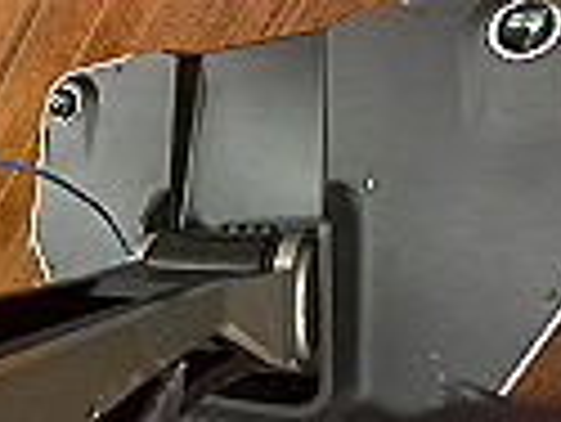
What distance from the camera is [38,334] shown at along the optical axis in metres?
0.148

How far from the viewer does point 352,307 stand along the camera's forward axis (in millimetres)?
383

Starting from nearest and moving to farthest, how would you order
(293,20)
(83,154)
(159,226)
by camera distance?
(159,226), (83,154), (293,20)

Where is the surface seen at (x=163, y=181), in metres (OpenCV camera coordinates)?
(-0.142, -0.035, 0.482)

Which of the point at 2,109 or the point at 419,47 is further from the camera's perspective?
the point at 2,109

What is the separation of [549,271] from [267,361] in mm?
246

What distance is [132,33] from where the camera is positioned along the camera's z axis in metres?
0.825

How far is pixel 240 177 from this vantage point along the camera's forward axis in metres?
0.489

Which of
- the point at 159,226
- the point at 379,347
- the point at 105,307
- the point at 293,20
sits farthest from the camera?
the point at 293,20

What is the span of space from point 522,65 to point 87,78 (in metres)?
0.509

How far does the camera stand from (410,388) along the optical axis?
37.1 cm

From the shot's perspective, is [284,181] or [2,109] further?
[2,109]

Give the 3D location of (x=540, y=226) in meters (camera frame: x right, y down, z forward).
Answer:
(0.218, 0.013, 0.362)

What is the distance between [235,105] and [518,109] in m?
0.300

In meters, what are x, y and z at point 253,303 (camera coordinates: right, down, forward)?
(-0.019, 0.065, 0.285)

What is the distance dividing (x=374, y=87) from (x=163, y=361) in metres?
0.329

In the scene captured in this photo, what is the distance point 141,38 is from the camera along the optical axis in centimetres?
81.8

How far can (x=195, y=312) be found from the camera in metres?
0.226

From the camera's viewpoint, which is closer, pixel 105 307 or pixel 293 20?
pixel 105 307

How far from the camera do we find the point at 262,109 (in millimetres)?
495

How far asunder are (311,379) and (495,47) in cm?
35.3

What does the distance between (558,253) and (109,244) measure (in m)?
0.466

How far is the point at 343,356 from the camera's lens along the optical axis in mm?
376
